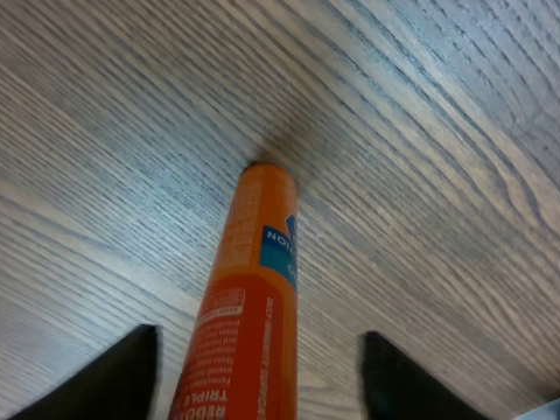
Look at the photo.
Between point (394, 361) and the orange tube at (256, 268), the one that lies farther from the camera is the orange tube at (256, 268).
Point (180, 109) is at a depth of 6.0in.
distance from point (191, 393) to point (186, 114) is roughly 4.4in
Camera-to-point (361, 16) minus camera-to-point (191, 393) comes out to 2.4in.
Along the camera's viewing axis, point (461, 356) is 8.6in out.
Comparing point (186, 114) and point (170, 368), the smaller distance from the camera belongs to point (186, 114).
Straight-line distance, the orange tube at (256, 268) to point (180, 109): 3.3in.
